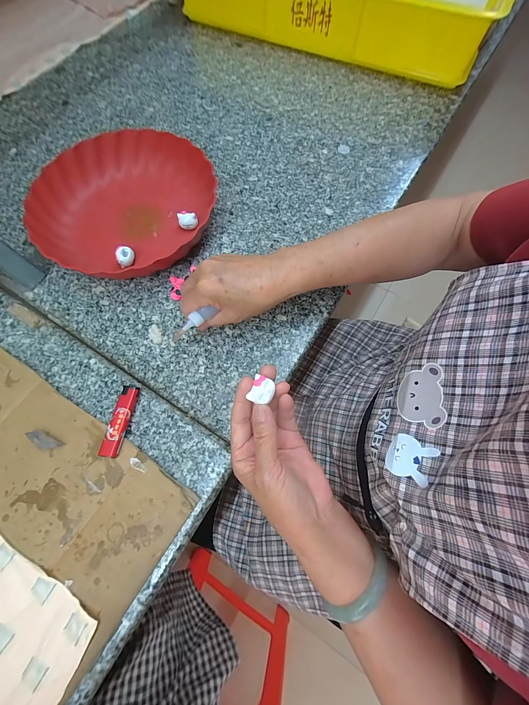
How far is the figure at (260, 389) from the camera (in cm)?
23.9
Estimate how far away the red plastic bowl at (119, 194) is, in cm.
37.9
